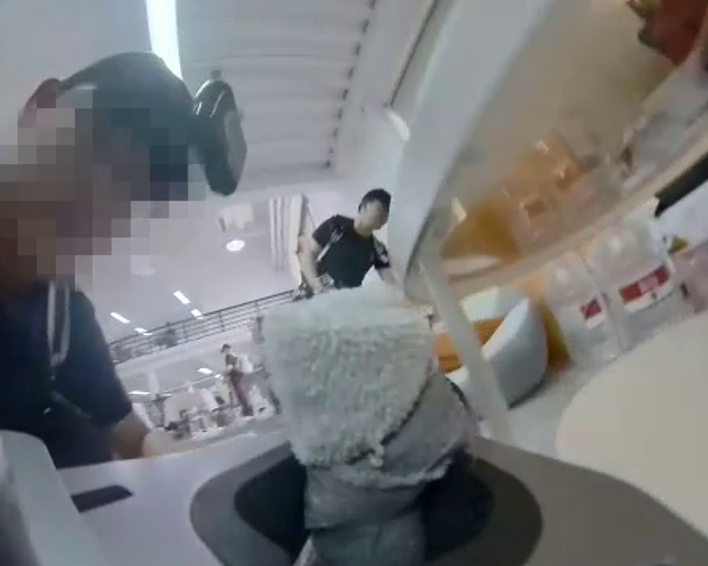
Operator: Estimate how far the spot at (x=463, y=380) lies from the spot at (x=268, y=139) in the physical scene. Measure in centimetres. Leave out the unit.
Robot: 295.3
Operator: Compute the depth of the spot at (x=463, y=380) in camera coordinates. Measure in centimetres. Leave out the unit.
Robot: 86.9
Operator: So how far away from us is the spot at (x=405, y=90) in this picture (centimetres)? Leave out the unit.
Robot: 201.1
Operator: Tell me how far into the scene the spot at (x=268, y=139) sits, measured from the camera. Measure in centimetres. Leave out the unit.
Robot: 250.8
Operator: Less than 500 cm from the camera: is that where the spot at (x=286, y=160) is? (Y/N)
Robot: Y.
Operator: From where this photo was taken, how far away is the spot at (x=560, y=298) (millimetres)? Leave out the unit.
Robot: 828
